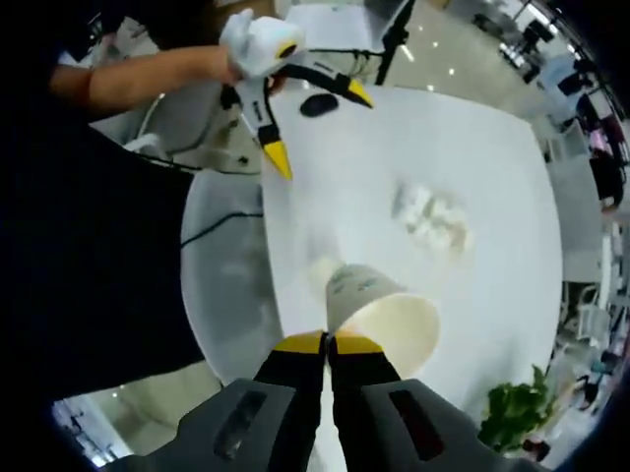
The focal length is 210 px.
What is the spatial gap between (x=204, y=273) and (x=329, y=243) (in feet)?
0.849

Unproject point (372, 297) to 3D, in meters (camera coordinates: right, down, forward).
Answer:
(0.024, 0.030, 0.101)

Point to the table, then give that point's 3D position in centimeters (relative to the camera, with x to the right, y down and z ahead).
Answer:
(492,167), at (54.0, -23.0, 47.9)

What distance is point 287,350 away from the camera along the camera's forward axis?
0.280 ft

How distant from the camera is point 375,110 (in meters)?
0.477

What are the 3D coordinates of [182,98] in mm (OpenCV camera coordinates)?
(-788, -779, 751)

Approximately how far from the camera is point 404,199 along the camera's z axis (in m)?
0.411

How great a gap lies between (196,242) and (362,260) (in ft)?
1.088

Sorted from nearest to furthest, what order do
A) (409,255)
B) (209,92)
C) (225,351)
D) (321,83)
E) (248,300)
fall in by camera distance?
(321,83) < (225,351) < (248,300) < (409,255) < (209,92)

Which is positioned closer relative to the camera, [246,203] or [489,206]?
[246,203]

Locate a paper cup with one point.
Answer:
[379,313]

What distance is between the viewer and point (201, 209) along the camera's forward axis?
311 millimetres

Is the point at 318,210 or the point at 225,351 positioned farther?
the point at 318,210

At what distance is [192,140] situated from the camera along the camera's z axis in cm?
73.1

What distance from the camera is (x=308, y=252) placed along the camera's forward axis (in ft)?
1.446

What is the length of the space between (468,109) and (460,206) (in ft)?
1.454

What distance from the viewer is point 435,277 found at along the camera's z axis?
0.445 metres

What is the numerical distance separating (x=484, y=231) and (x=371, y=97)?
495 millimetres

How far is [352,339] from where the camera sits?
92 millimetres
